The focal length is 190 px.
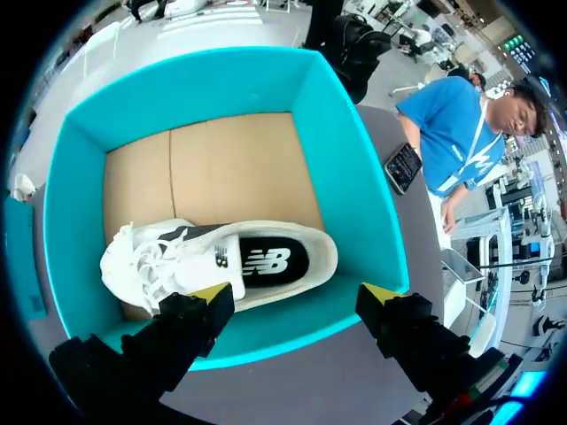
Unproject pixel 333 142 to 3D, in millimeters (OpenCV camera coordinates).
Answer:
(44, -88, 206)

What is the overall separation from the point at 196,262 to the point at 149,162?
19.9cm

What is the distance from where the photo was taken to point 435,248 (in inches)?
14.24

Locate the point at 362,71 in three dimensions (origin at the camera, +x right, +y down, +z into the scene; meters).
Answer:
(0.361, -0.800, 0.737)

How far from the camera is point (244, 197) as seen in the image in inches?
9.82

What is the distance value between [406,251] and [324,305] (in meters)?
0.251

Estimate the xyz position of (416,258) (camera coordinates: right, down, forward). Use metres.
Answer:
(0.258, 0.087, 0.335)

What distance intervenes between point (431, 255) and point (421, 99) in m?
0.557

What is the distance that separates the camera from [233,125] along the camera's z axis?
0.259 meters

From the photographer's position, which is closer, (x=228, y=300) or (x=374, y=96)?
(x=228, y=300)

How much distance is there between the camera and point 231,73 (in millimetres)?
172

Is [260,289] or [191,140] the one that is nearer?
[260,289]

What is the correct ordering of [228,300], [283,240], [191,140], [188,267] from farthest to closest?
[191,140], [283,240], [188,267], [228,300]

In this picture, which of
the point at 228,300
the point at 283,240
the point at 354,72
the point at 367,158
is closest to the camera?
the point at 228,300

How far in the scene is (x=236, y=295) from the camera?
134 mm

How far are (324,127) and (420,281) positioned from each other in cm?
36.7

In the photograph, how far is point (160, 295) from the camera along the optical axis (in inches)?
4.80

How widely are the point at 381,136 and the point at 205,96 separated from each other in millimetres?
362

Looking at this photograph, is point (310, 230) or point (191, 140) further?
point (191, 140)

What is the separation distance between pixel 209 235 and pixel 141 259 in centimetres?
8.1

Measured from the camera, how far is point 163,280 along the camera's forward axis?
0.426 ft

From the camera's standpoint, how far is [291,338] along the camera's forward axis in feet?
0.380

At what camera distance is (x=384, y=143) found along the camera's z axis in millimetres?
363
